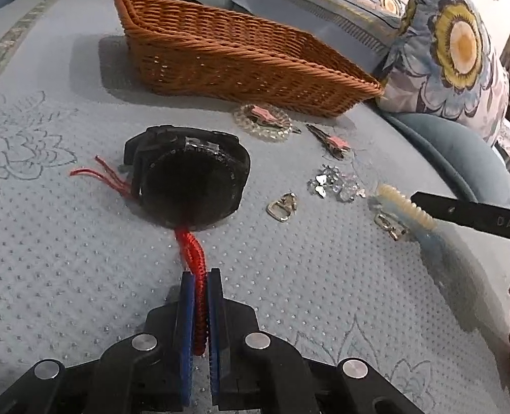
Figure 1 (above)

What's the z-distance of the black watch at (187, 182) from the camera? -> 139 mm.
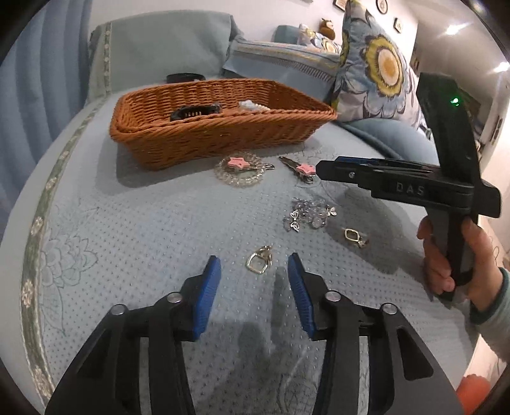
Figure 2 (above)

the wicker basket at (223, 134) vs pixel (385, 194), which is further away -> The wicker basket at (223, 134).
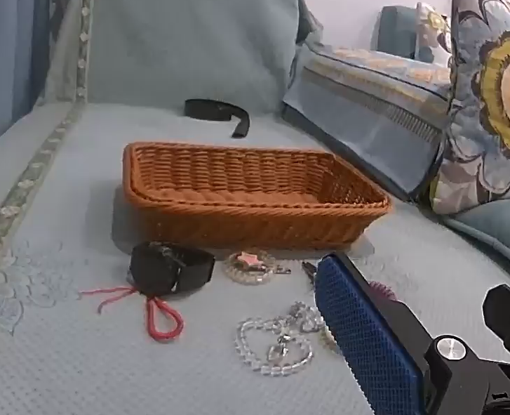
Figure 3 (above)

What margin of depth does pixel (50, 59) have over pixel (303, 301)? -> 740 mm.
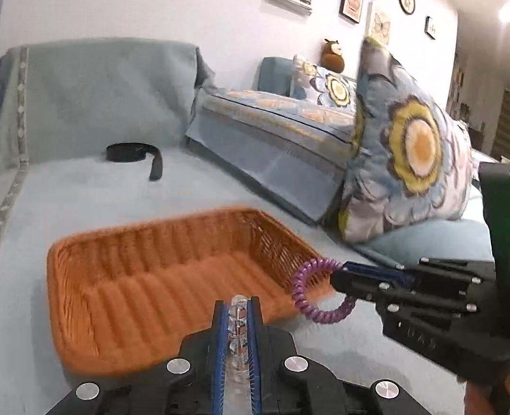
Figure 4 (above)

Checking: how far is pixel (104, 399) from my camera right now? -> 57 mm.
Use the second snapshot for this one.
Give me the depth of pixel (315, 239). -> 159 mm.
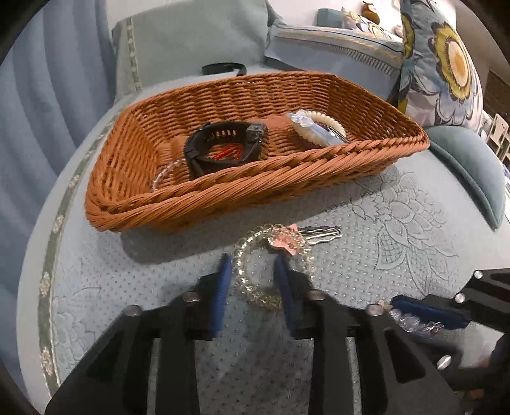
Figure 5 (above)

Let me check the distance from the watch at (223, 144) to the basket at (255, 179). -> 92 mm.
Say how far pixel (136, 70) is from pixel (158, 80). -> 138 mm.
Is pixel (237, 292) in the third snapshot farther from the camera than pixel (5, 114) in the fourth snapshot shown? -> No.
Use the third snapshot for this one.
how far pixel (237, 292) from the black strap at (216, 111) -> 875 mm.
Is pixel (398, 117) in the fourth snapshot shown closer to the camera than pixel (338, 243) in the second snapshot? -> No.
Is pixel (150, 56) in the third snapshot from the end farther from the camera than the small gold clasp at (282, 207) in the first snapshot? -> Yes.
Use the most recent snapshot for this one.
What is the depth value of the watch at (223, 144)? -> 162 mm.
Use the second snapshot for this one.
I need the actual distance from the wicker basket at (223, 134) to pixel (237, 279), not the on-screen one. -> 141 mm.
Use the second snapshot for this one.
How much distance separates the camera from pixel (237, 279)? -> 126 mm.
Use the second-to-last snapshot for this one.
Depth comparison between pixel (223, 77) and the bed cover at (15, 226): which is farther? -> Pixel (223, 77).
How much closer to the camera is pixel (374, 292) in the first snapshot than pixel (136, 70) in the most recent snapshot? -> 426 mm.
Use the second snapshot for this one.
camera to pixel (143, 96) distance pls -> 235 mm.
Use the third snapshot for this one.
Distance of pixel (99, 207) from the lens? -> 488 mm.
